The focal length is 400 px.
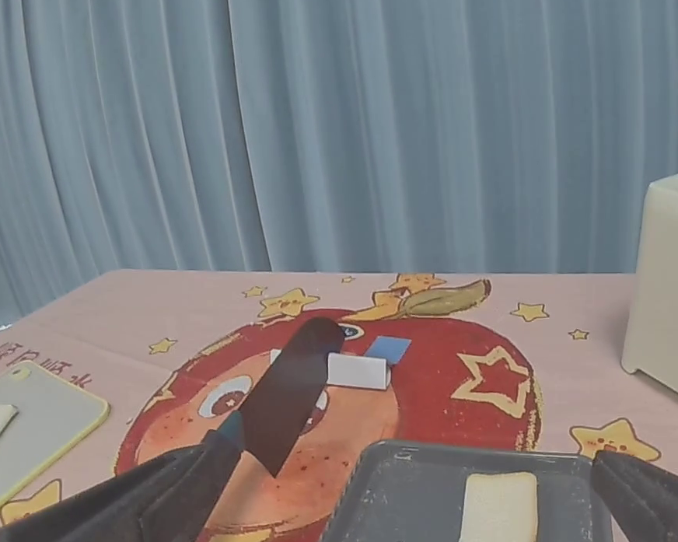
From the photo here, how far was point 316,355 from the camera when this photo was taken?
0.336m

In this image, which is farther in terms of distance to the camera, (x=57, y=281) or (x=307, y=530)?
(x=57, y=281)

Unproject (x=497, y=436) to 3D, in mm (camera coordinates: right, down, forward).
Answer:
(109, 119, 260)

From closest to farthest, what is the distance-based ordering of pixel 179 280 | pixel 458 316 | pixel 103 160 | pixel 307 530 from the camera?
pixel 307 530 < pixel 458 316 < pixel 179 280 < pixel 103 160

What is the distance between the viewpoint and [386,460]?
0.846 ft

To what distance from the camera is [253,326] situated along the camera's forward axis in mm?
494

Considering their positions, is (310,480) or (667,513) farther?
(310,480)

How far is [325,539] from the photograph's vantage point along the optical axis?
0.202 meters

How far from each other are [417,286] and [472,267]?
1.834 ft

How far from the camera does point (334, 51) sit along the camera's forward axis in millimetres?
977

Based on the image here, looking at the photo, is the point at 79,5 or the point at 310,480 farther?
the point at 79,5

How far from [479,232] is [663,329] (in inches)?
29.97

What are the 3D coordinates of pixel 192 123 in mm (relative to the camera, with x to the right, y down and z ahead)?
(-469, -456, 1211)

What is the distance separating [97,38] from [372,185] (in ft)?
3.860

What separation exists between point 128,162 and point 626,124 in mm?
1614

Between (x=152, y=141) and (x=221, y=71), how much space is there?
1.400ft

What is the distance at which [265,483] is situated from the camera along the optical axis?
0.265m

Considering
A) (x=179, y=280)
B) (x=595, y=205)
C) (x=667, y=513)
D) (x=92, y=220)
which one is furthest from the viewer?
(x=92, y=220)

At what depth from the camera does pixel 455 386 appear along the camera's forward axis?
0.320 metres

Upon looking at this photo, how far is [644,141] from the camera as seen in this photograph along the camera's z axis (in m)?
0.711

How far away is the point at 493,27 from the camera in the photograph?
2.526ft

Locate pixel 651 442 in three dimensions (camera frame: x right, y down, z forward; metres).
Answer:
(0.205, 0.120, 0.210)

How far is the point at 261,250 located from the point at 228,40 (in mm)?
634
